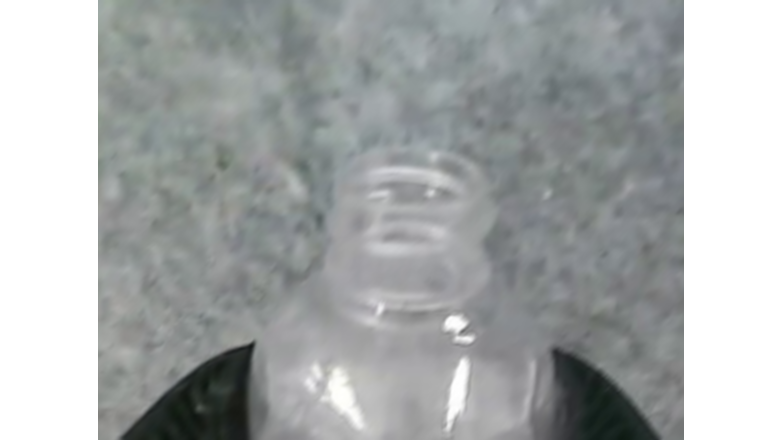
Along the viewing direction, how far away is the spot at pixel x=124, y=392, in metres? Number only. 0.15
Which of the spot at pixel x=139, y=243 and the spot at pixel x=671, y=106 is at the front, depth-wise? spot at pixel x=671, y=106
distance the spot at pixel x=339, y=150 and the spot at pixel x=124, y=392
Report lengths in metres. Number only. 0.06
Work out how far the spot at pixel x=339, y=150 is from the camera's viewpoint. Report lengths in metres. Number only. 0.13
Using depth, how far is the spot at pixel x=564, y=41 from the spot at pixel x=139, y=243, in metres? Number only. 0.07
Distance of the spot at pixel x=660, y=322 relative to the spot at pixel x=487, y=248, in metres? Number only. 0.03
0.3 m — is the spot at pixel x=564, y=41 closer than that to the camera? yes
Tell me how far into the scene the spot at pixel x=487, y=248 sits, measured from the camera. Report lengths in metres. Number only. 0.13
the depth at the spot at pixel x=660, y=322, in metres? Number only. 0.13
